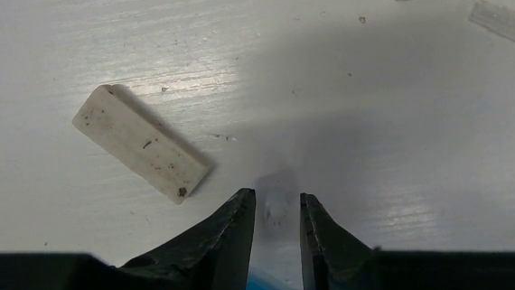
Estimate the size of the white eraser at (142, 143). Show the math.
True size ≈ 5.3 cm
Edge pixels: (88, 98), (195, 187)
Apparent size = √((195 - 88)² + (187 - 98)²) = 139 px
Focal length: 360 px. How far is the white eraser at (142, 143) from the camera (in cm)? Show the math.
Distance from the camera = focal length · true size / apparent size = 360 · 5.3 / 139 = 13.7 cm
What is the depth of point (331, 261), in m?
0.076
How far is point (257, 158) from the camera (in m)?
0.156
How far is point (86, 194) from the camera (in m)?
0.155
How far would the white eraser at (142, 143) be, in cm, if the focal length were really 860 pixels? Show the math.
Distance from the camera = focal length · true size / apparent size = 860 · 5.3 / 139 = 32.8 cm
